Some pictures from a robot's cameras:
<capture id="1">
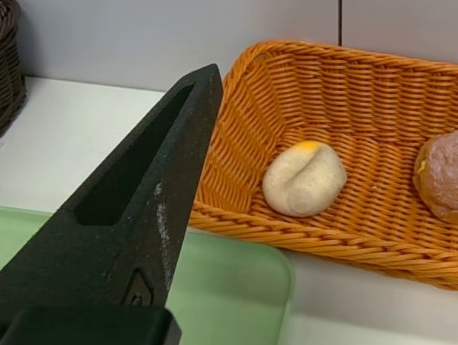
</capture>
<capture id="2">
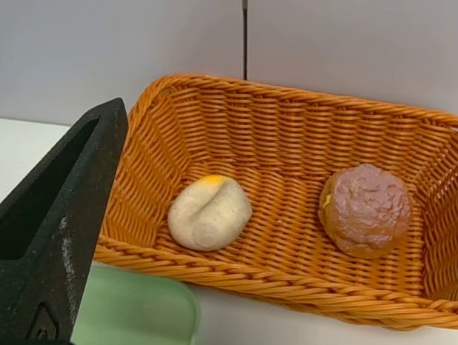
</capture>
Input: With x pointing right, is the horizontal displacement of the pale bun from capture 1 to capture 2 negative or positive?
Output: Negative
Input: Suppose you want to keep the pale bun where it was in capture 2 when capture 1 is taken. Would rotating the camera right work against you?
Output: No
